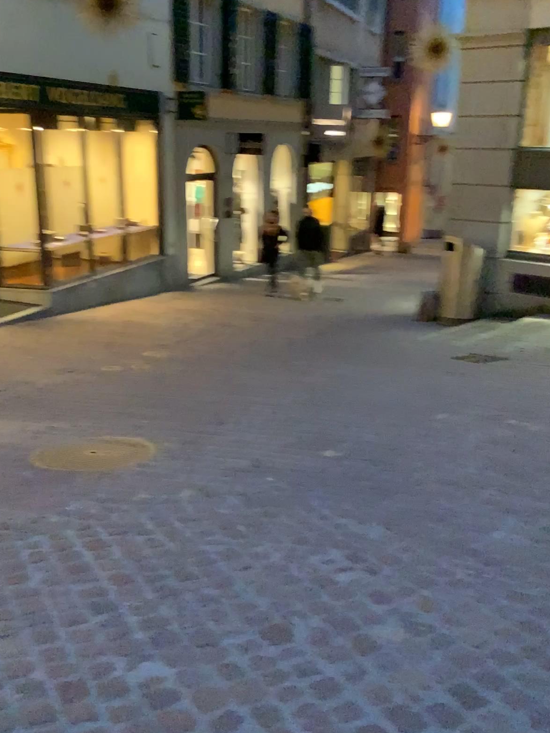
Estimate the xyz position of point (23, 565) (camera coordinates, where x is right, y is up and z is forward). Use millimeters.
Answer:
(-923, -733, 2699)

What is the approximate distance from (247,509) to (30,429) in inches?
75.3

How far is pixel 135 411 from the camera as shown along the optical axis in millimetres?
4916

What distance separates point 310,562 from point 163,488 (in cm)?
99

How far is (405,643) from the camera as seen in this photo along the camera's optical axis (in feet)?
7.46

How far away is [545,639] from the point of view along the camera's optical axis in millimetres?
2318

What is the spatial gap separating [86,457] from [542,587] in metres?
2.39

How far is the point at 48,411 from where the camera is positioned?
495cm

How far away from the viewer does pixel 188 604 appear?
2469 millimetres

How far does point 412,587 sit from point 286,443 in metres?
1.66

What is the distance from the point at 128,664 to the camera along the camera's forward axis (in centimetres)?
213

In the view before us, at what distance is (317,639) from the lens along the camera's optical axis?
2.28 metres

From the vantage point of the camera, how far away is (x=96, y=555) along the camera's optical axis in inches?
110

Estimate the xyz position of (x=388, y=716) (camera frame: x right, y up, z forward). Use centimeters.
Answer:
(29, -91, 194)

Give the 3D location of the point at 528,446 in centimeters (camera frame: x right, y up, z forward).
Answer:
(142, -45, 420)

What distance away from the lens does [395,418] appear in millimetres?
4758
